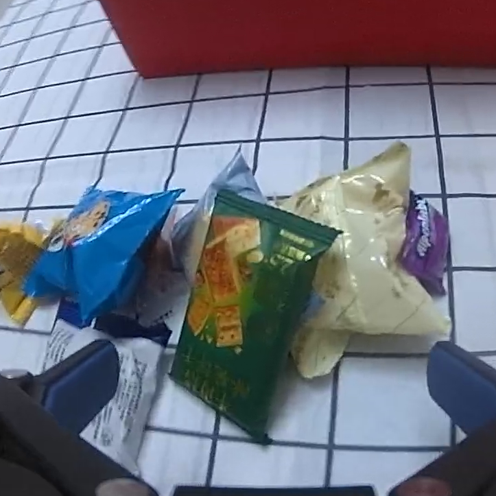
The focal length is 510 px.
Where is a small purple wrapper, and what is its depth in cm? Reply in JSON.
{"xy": [425, 250], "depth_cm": 20.1}
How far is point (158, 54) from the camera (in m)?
0.30
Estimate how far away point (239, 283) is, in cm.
18.5
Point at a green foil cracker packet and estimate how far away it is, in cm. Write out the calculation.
Position in the image: (261, 252)
Opposite edges: (213, 406), (279, 209)
Apparent size = sqrt((279 - 213)^2 + (406 - 209)^2) = 208 px
Physical size: about 8.1 cm
Distance from the camera = focal length * physical size / apparent size = 510 * 8.1 / 208 = 19.9 cm
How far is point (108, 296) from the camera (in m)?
0.20
